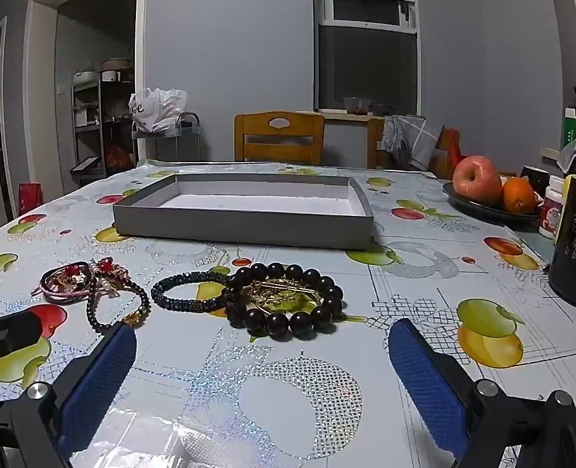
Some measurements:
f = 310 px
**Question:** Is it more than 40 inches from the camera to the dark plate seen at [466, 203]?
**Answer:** No.

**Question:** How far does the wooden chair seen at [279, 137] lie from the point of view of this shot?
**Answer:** 56.1 inches.

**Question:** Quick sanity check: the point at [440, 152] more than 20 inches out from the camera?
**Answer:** Yes.

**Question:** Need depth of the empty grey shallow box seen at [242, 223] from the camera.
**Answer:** 12.1 inches.

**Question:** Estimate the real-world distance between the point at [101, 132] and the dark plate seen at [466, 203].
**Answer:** 103.5 inches.

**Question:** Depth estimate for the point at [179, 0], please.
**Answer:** 48.9 inches.

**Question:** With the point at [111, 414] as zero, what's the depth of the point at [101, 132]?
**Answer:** 80.4 inches.

